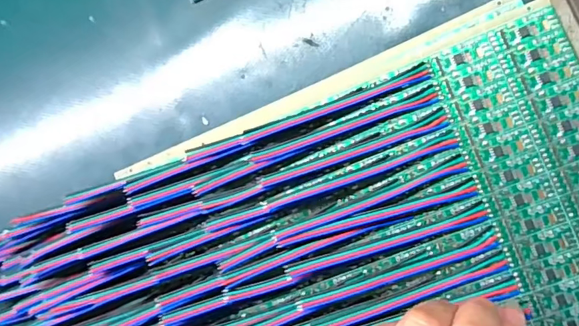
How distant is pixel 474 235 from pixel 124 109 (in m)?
0.390

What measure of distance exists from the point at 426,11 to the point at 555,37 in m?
0.064

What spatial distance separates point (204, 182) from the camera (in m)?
0.232

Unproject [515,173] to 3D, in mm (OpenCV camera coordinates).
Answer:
(106, 5, 202)

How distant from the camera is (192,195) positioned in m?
0.233

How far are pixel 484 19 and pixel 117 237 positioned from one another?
0.694 ft

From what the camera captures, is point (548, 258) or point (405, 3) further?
point (405, 3)

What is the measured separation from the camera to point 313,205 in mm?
227

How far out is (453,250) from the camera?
0.683 ft

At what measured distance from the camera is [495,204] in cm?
20.4

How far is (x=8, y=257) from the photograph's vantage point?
26.8 centimetres

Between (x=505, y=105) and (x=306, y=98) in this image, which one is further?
(x=306, y=98)

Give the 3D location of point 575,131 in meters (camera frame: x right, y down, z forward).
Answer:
(0.132, -0.014, 0.194)

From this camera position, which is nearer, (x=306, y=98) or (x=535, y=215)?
(x=535, y=215)

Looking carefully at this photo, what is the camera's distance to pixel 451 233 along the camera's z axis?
0.209 m

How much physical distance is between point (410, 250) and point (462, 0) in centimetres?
12.9

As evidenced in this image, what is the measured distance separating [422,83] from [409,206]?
0.060 meters

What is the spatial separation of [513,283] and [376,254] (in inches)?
2.52

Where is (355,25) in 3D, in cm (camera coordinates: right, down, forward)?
(3.6, -7.3, 23.5)

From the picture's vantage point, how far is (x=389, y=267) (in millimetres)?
216

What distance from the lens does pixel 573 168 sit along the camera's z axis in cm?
19.5
